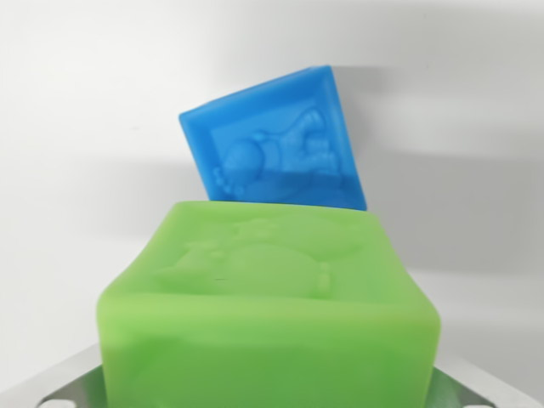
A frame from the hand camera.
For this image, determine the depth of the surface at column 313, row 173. From the lens, the surface at column 313, row 173 is about 154 mm away.
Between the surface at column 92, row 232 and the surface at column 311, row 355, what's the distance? The Euclidean distance from the surface at column 92, row 232 to the surface at column 311, row 355 measures 170 mm.
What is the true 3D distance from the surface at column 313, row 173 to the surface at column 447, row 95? A straight line from the surface at column 313, row 173 to the surface at column 447, row 95 would be 84 mm long.
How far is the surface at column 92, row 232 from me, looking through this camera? Along the camera's viewing axis, the surface at column 92, row 232 is 213 mm out.
